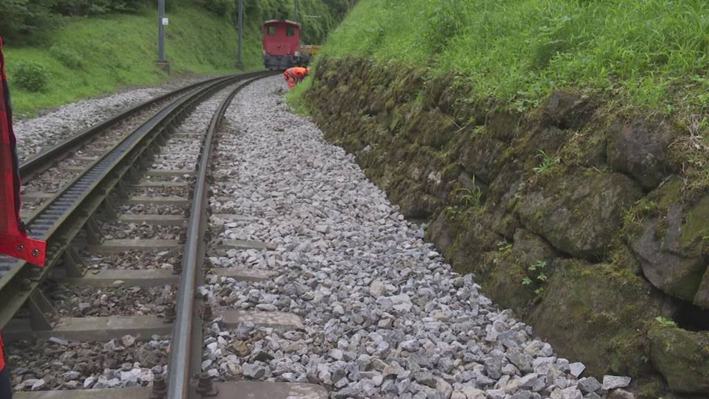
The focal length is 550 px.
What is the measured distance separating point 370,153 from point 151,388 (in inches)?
210

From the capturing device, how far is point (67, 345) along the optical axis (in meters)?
3.22

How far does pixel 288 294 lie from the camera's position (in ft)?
13.2

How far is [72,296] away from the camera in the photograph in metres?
3.80

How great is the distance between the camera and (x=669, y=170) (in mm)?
3029

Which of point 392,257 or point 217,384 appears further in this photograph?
point 392,257

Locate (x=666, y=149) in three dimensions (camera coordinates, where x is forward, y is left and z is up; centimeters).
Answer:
(304, -173, 27)

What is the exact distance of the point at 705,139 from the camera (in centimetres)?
294

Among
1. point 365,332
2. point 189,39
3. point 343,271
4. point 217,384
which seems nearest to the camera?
point 217,384

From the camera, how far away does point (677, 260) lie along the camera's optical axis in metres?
2.75

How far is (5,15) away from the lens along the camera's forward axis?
758 inches

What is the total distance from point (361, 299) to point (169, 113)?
9.37m

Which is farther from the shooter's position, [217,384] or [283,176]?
[283,176]

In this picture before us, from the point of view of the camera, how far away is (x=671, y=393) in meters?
2.56

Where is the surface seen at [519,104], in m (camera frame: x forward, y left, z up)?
(4.50, -1.35, 0.77)

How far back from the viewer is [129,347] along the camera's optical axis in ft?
10.6

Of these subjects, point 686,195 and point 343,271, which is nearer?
point 686,195

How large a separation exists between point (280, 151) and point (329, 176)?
6.41 feet

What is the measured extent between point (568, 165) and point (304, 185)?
12.8ft

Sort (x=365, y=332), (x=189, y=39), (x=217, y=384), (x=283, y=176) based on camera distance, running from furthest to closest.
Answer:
(x=189, y=39) → (x=283, y=176) → (x=365, y=332) → (x=217, y=384)

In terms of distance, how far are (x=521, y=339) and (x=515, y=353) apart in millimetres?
237

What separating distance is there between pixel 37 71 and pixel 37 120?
4.55 meters

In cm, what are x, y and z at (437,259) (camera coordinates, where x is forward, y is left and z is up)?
(468, -71, -51)
